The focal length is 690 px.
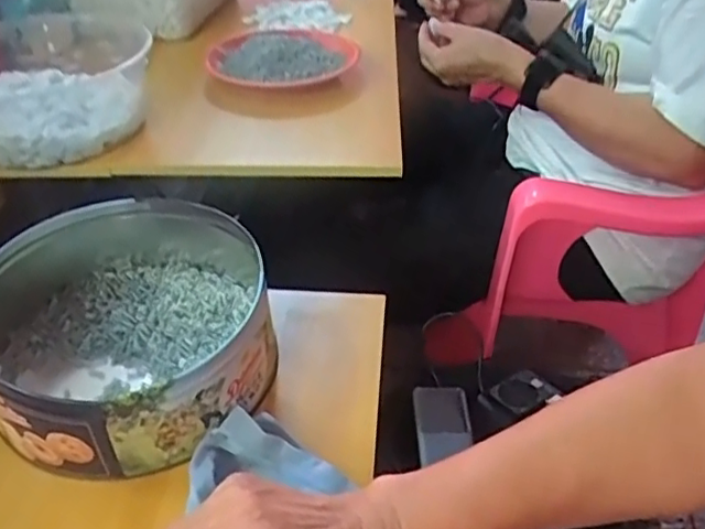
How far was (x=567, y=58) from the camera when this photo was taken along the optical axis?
81.8 centimetres

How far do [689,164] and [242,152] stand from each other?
1.611ft

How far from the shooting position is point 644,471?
358 mm

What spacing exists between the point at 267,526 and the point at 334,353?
20.7 cm

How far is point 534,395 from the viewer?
0.66 m

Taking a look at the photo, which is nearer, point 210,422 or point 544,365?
point 210,422

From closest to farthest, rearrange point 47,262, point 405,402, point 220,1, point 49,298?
point 49,298 → point 47,262 → point 405,402 → point 220,1

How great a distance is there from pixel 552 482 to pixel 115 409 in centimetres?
23.2

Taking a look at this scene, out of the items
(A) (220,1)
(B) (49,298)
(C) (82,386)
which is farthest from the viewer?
(A) (220,1)

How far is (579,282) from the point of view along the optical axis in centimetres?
82.3

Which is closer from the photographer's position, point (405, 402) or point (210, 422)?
point (210, 422)

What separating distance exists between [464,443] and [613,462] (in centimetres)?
27.1

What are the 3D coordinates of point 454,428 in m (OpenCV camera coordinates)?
(0.093, 0.150, 0.628)

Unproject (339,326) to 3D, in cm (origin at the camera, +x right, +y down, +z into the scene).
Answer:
(-1.0, 4.7, 51.6)

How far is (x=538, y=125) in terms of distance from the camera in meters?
0.87

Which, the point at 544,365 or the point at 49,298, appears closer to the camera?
the point at 49,298

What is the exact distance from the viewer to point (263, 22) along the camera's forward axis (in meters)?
1.06

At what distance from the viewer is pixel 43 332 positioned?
489mm

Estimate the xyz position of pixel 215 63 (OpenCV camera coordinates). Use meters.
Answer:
(-0.177, -0.260, 0.887)

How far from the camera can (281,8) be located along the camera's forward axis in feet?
3.60

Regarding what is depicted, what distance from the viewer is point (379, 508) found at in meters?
0.34

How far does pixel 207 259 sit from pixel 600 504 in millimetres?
339

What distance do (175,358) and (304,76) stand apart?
46.3cm
